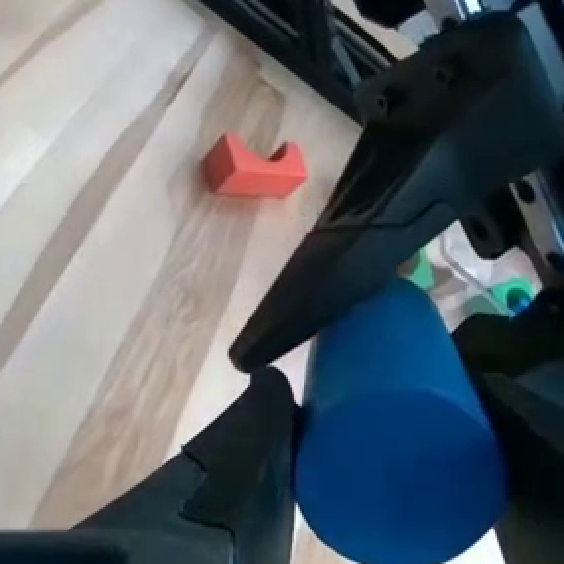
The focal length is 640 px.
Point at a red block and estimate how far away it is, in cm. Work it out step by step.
Location: (243, 174)
Edges: (204, 164), (302, 164)
Apparent size = 302 - 204 = 98 px
True size: about 6.7 cm
Distance from the camera = focal length * true size / apparent size = 640 * 6.7 / 98 = 43.8 cm
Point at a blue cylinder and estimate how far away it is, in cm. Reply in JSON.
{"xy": [401, 492], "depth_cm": 8.9}
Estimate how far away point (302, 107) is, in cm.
52.1
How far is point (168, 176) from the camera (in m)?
0.405
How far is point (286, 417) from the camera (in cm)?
8.7
